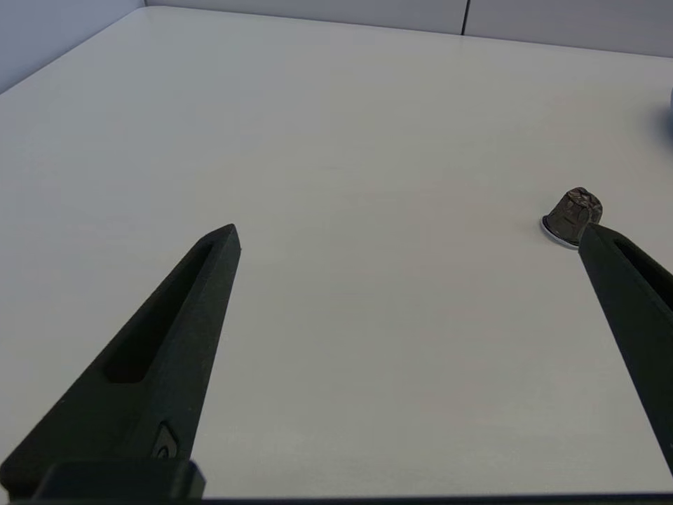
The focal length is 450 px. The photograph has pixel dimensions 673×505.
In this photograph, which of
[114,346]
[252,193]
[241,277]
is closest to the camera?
[114,346]

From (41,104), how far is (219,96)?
0.14 m

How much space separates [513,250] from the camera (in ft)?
0.87

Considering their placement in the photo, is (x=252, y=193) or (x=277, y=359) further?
(x=252, y=193)

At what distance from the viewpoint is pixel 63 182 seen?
1.022ft

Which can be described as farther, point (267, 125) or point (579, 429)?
point (267, 125)

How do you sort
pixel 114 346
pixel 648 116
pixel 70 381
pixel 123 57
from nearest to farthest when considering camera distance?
1. pixel 114 346
2. pixel 70 381
3. pixel 648 116
4. pixel 123 57

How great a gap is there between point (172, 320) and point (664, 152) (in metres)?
0.43

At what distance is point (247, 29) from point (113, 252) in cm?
40.5

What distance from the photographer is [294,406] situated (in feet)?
0.62

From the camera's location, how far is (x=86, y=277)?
0.808ft

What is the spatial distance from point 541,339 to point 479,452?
0.233 ft

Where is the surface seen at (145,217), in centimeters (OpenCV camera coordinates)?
(-11.4, -2.1, 28.5)

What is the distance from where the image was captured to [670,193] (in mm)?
316

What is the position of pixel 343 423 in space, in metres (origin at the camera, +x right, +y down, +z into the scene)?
(0.003, 0.070, 0.184)

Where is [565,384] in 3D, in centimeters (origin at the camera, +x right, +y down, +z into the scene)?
(10.5, 6.0, 19.6)

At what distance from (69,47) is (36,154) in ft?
0.69

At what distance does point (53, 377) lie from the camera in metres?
0.20

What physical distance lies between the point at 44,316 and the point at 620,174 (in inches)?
15.21

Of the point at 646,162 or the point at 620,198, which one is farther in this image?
the point at 646,162

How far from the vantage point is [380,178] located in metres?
0.32

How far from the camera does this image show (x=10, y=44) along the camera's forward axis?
41.5 centimetres

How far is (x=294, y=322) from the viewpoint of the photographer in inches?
8.79
